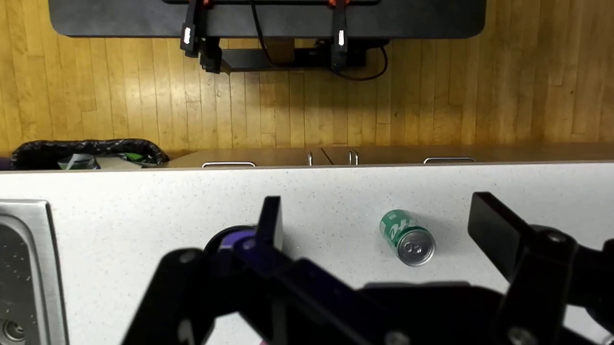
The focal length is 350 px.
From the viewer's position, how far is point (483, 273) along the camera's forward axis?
0.616 m

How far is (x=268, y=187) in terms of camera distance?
1.878 feet

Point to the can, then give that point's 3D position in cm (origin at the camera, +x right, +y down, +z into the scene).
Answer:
(405, 235), at (13.4, 8.7, 49.3)

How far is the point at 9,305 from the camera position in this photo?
56.6 centimetres

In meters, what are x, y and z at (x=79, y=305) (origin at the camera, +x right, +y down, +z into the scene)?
(-0.379, 0.220, 0.581)

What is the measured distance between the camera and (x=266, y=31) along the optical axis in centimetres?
49.3

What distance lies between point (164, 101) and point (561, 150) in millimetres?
1467

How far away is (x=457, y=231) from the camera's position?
1.974 feet

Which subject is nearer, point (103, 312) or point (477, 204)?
point (477, 204)

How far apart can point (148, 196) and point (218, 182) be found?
0.371 feet

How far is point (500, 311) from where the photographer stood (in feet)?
0.255

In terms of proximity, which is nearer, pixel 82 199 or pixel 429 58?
pixel 82 199

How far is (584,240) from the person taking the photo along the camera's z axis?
622 mm

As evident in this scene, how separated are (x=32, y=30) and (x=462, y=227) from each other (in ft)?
5.356

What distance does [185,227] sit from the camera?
0.574 meters

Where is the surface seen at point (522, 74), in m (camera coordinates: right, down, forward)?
(0.838, -0.387, 1.390)

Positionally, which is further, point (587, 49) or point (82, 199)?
point (587, 49)

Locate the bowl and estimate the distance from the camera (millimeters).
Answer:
(220,236), 517 millimeters

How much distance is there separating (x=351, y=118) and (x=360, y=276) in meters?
0.899
